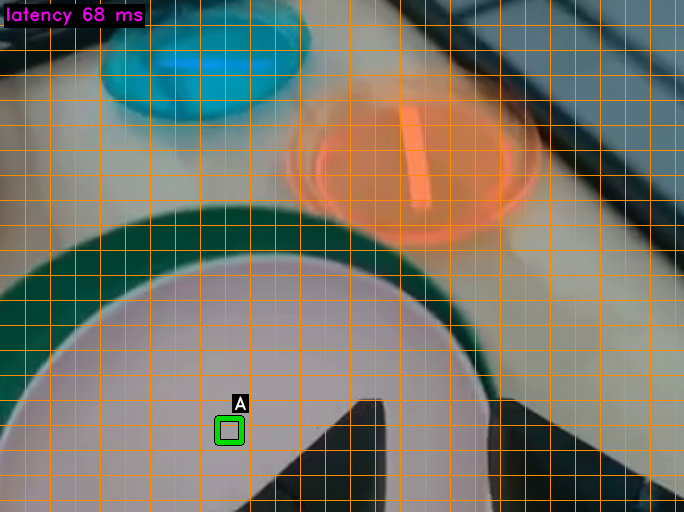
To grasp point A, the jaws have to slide left.
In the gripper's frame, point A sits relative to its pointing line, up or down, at 3.7 in down.
